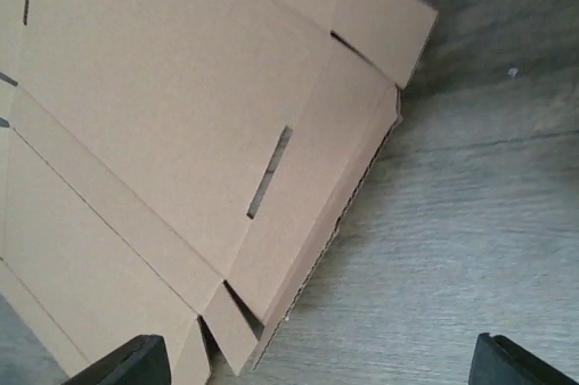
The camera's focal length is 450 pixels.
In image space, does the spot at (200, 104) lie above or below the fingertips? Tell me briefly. In the camera image, the spot at (200, 104) is above the fingertips.
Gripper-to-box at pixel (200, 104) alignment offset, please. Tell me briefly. About 5.7 centimetres left and 2.4 centimetres up.
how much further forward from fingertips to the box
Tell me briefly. Around 13.8 centimetres to go.
